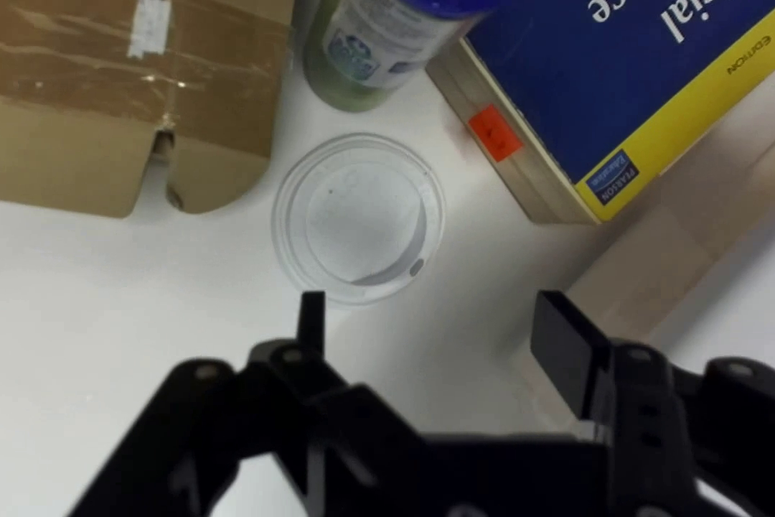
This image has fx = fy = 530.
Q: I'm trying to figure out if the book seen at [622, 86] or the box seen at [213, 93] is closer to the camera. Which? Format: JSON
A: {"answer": "box"}
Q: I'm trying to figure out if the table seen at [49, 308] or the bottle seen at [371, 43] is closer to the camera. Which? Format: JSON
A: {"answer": "bottle"}
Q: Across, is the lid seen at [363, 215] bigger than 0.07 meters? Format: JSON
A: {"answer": true}
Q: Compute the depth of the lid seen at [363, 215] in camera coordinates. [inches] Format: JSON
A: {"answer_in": 11.0}
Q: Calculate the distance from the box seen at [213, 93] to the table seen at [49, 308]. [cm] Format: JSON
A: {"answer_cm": 13.7}
